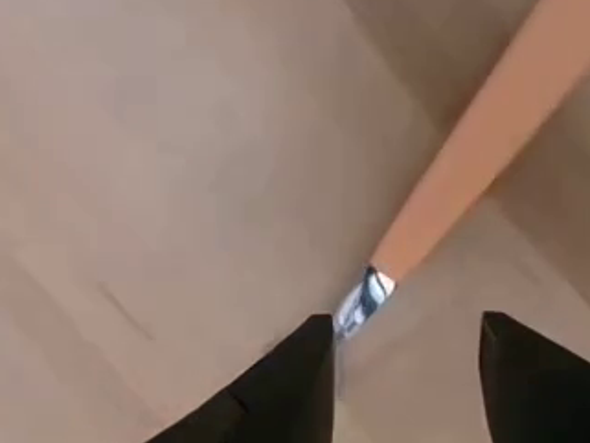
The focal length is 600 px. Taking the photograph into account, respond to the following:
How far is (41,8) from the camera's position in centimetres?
15.6

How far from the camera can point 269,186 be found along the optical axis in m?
0.16

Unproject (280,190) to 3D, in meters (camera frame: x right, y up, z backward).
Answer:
(-0.003, 0.008, -0.156)

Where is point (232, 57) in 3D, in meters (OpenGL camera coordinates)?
(-0.015, 0.040, -0.151)

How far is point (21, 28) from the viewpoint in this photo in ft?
0.52

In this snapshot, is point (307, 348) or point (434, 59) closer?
point (307, 348)

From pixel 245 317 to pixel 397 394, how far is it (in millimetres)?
47

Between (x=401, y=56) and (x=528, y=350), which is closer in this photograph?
(x=528, y=350)

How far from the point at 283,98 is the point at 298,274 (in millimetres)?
46

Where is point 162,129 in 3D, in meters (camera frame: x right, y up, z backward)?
(-0.033, 0.023, -0.158)

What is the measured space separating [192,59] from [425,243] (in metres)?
0.07

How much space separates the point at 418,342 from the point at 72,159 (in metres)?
0.10

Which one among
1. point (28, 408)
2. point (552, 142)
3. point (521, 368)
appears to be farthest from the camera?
point (28, 408)

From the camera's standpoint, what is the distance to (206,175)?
0.16 metres

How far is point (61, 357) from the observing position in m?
0.18

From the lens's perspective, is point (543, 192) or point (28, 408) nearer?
point (543, 192)

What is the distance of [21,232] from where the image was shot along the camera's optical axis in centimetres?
17.0

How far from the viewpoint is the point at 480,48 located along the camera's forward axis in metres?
0.14

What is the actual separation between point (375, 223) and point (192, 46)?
6.3 centimetres

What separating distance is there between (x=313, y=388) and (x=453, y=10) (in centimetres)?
10.2

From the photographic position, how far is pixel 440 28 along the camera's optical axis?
5.56 inches

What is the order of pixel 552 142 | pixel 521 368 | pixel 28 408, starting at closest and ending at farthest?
pixel 521 368, pixel 552 142, pixel 28 408

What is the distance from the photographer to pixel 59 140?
163mm
